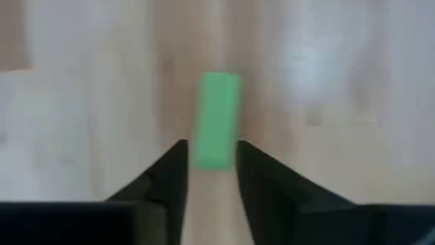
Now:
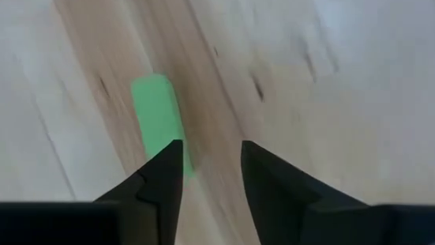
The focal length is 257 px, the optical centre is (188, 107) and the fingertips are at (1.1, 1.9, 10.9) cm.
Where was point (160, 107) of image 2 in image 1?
[223, 103]
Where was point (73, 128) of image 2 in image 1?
[122, 97]
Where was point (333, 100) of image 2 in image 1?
[372, 144]
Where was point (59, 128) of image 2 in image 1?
[106, 95]
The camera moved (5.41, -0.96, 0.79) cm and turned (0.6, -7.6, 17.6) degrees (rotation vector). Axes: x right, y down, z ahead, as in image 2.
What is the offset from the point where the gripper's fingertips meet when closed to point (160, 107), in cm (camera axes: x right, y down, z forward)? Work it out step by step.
Same point in image 1: (223, 103)
Lens distortion: small
Corrected for the turn = (223, 103) rotated by (-0.6, 7.6, -17.6) degrees = (255, 90)
Shift in x = 255 - 160 = 95 px
Pixels from centre = 255 - 188 = 67 px
Depth = (focal length * move right - pixels from centre * move ahead) / shift = (257 * 5.41 - 67 * 0.79) / 95 = (1390.37 - 52.93) / 95 = 1337.44 / 95 = 14.1 cm
Right of the camera = (x - centre x) * depth / focal length = (160 - 188) * 14.1 / 257 = -1.5 cm
Down from the camera = (y - centre y) * depth / focal length = (107 - 107) * 14.1 / 257 = 0.0 cm
Offset = (right, down, depth) - fingertips = (-1.5, 0.0, 14.1) - (1.1, 1.9, 10.9) = (-2.6, -1.9, 3.2) cm
Between the fingers? no
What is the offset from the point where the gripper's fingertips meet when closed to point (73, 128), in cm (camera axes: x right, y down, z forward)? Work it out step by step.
Same point in image 1: (122, 97)
Lens distortion: small
Corrected for the turn = (122, 97) rotated by (-0.6, 7.6, -17.6) degrees = (157, 115)
Shift in x = 157 - 73 = 84 px
Pixels from centre = 157 - 188 = -31 px
Depth = (focal length * move right - pixels from centre * move ahead) / shift = (257 * 5.41 - (-31) * 0.79) / 84 = (1390.37 - (-24.49)) / 84 = 1414.86 / 84 = 16.8 cm
Right of the camera = (x - centre x) * depth / focal length = (73 - 188) * 16.8 / 257 = -7.5 cm
Down from the camera = (y - centre y) * depth / focal length = (128 - 107) * 16.8 / 257 = 1.4 cm
Offset = (right, down, depth) - fingertips = (-7.5, 1.4, 16.8) - (1.1, 1.9, 10.9) = (-8.6, -0.5, 5.9) cm
Between the fingers? no
